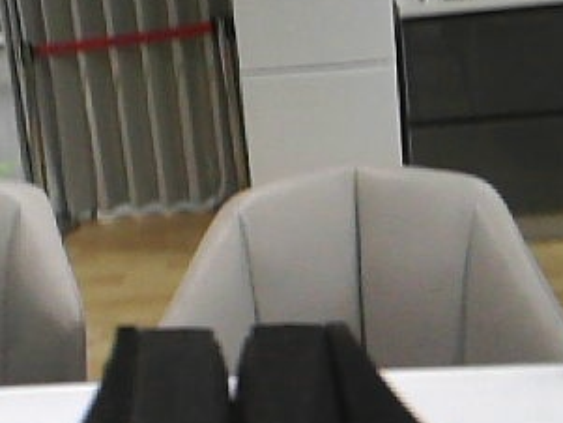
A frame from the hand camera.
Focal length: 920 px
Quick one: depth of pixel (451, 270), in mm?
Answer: Roughly 1103 mm.
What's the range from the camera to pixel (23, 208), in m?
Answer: Around 1.279 m.
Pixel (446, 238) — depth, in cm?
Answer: The depth is 111.0 cm.
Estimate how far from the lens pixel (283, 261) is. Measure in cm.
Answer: Approximately 115.4 cm.
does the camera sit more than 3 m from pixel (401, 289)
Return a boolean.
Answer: false
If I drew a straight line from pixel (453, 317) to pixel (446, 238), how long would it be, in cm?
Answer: Estimated: 9.1 cm.
